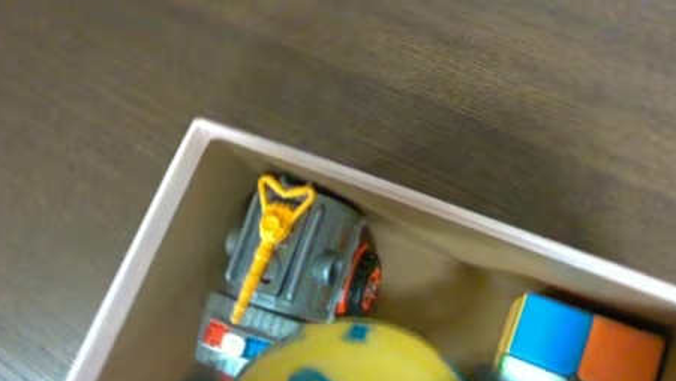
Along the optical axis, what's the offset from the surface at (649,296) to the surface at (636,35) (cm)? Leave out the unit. 11.8
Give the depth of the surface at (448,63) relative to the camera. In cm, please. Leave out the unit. 27.8
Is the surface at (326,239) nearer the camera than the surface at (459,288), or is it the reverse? surface at (326,239)
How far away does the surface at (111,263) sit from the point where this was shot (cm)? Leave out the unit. 29.6
